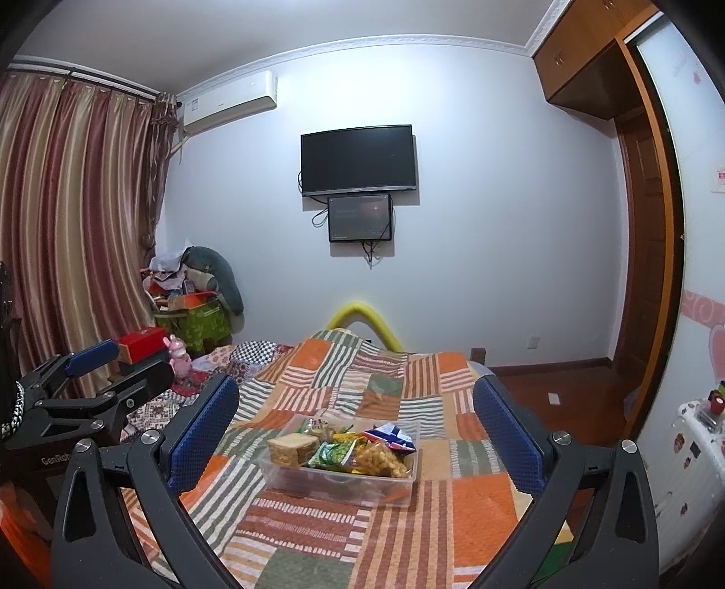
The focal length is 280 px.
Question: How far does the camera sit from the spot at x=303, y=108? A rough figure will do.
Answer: roughly 63 in

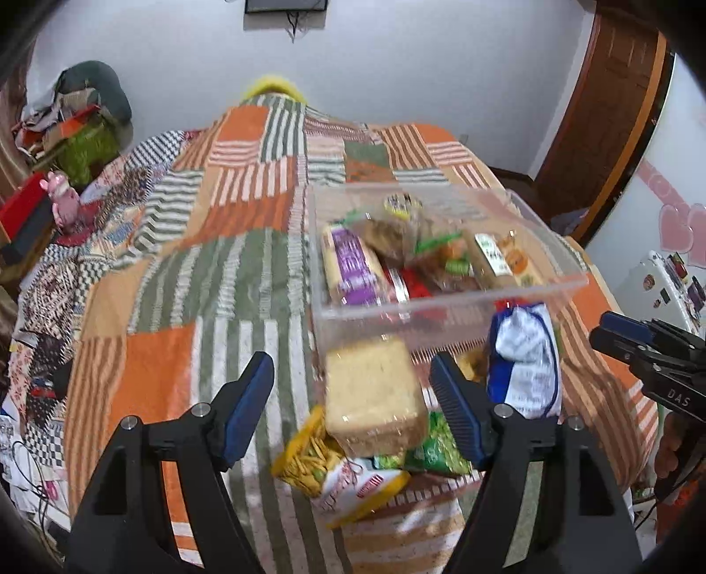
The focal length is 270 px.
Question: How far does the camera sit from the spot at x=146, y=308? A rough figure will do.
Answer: roughly 9 in

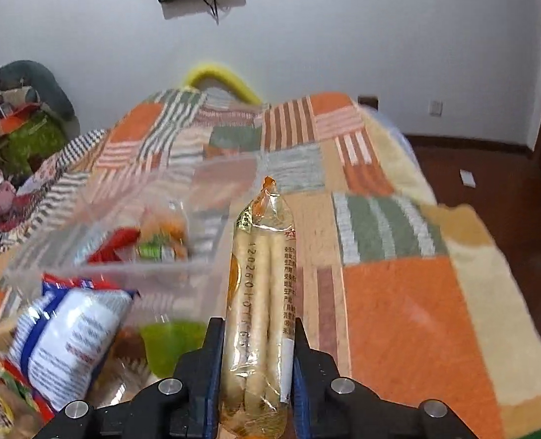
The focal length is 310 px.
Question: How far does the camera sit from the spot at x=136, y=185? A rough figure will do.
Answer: roughly 23 in

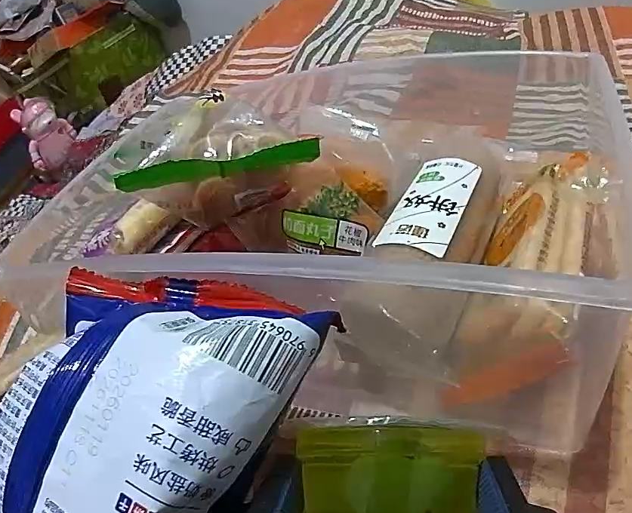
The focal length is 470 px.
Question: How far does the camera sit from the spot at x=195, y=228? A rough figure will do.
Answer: roughly 8 in

